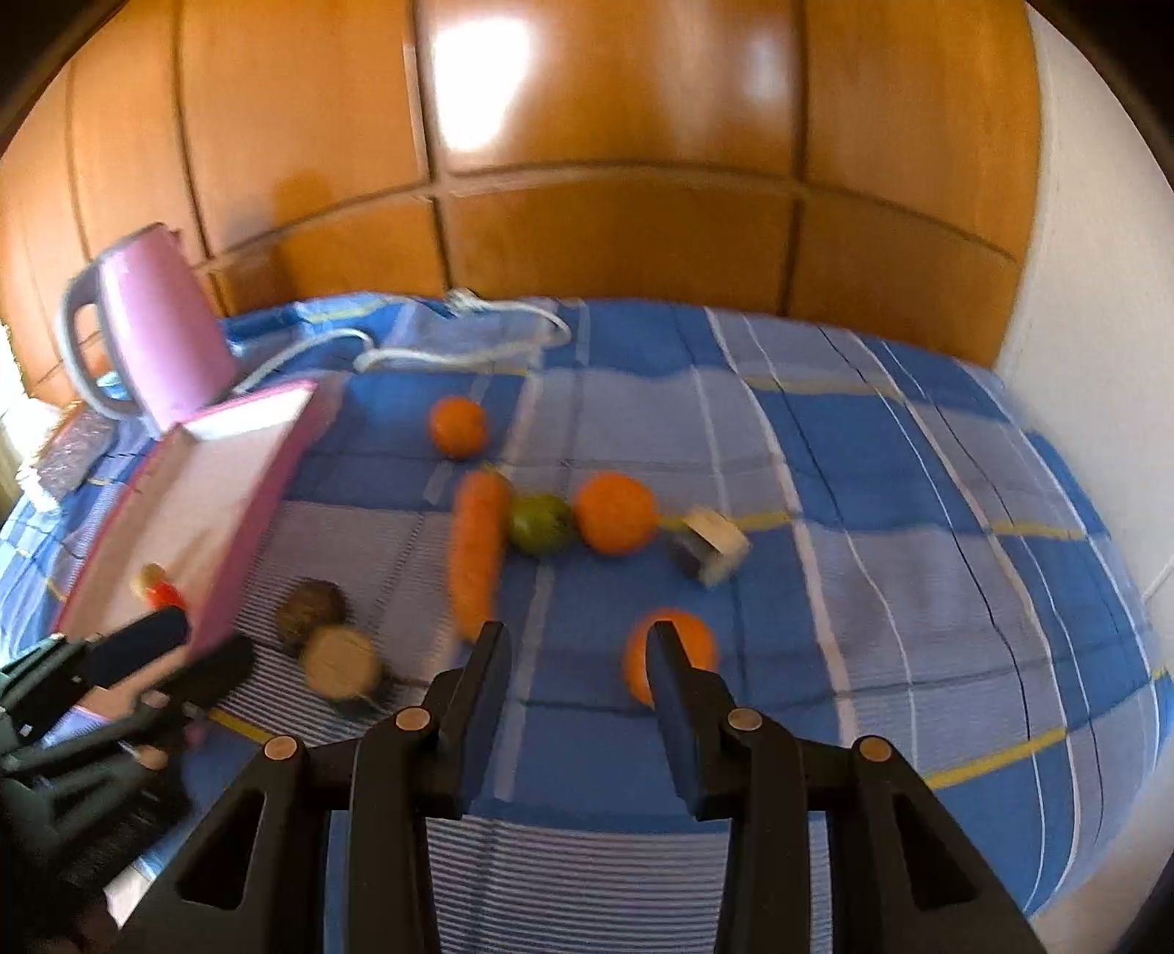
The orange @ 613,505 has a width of 4.0 centimetres.
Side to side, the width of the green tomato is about 3.1 centimetres.
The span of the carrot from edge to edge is 2.6 centimetres.
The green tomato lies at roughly 21.3 centimetres from the camera.
